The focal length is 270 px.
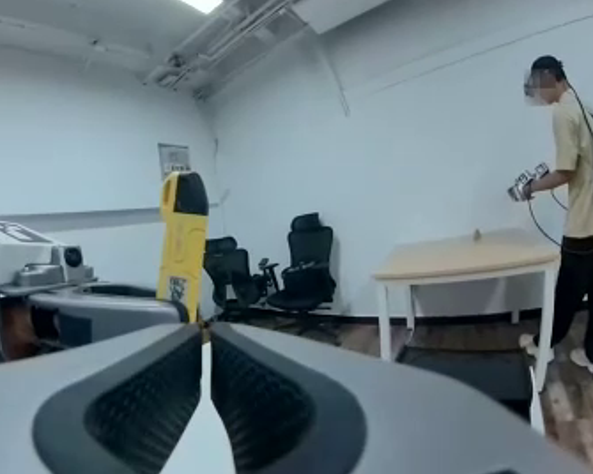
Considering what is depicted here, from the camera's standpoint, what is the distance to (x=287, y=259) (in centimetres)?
302.3

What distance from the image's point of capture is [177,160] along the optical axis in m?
2.763

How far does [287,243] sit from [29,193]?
2563 millimetres

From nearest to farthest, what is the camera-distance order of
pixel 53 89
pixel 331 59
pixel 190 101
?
pixel 53 89 → pixel 331 59 → pixel 190 101

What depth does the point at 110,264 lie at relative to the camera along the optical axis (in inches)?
81.60

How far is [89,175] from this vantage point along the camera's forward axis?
1.843 metres

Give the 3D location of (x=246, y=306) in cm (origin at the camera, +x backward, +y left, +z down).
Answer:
(-264.3, 46.4, 70.2)

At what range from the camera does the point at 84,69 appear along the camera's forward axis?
1652 millimetres

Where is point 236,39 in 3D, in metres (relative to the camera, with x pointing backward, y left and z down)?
(-2.248, 0.481, -1.999)

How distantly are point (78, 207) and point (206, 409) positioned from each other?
2144mm

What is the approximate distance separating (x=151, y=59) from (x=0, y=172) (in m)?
1.835

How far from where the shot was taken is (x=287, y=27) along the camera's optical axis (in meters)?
2.456

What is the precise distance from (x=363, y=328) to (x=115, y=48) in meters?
3.511

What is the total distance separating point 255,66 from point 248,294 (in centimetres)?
257.6

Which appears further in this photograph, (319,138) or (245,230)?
(245,230)

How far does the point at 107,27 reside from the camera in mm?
1554

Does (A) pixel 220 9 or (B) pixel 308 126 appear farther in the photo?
(B) pixel 308 126

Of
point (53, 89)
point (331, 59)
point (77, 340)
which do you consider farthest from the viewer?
point (331, 59)

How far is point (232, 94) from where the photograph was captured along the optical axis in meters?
2.990

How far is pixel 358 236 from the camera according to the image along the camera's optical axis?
264.0cm

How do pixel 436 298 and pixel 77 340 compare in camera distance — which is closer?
pixel 77 340

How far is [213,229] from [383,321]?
2.283 metres

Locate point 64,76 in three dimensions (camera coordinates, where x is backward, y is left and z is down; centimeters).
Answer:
(-154.9, 204.8, -149.2)
